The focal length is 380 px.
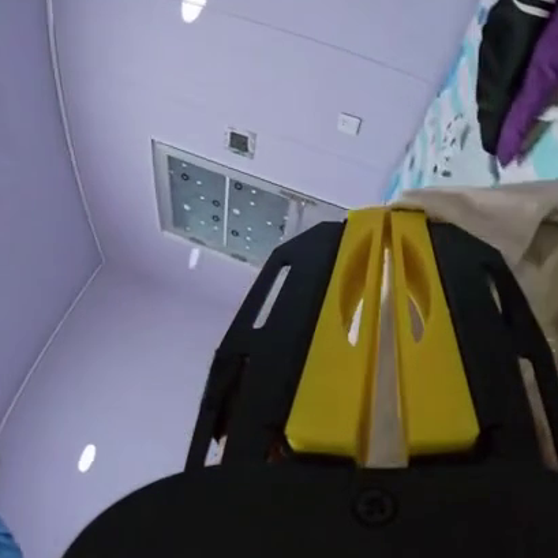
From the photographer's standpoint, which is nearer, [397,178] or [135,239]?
[397,178]

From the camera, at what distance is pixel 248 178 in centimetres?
226.6

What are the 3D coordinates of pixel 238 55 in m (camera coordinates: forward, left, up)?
(1.647, 0.243, 1.034)

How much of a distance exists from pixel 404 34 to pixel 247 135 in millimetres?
1006

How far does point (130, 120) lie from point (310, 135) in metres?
1.194

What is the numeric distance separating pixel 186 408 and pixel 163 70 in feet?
8.192

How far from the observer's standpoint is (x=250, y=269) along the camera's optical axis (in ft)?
9.979

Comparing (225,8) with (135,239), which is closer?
(225,8)

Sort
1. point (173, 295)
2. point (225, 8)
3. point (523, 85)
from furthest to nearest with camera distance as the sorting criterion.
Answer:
point (173, 295) > point (225, 8) > point (523, 85)

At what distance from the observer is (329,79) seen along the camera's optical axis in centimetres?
158.2

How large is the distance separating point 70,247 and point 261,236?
1.857 m

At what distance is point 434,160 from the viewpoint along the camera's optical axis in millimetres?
1151

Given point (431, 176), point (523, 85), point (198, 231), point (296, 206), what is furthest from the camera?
point (198, 231)

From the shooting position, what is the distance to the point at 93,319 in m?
3.527

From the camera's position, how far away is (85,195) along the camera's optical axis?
310.8 centimetres

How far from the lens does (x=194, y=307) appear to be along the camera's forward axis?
3639mm

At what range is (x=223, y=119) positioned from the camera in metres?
1.983

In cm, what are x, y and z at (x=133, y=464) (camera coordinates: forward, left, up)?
(289.0, 121.0, -146.6)

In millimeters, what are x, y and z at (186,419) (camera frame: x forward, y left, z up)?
(3111, 788, -1140)

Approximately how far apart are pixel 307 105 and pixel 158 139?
1.049 metres

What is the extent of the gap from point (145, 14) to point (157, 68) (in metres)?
0.305

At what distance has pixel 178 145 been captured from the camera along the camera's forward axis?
2262 millimetres

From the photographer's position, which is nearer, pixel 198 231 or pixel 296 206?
pixel 296 206
